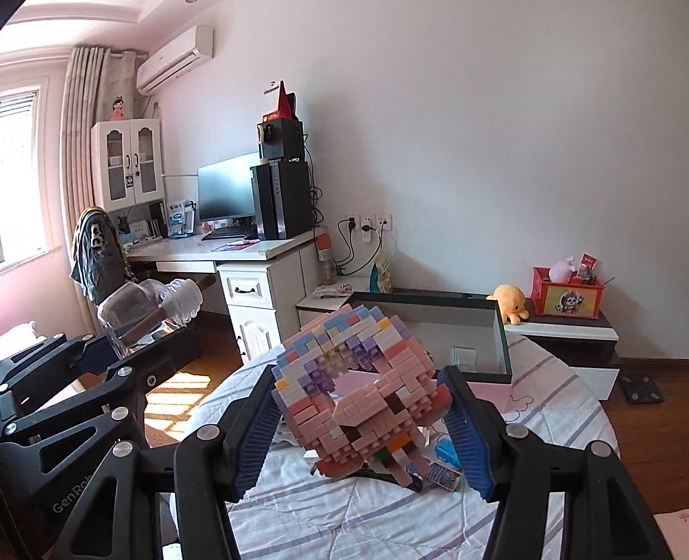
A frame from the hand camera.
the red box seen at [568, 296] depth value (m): 1.10
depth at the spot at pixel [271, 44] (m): 1.47
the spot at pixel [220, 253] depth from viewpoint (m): 1.36
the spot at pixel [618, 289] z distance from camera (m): 1.13
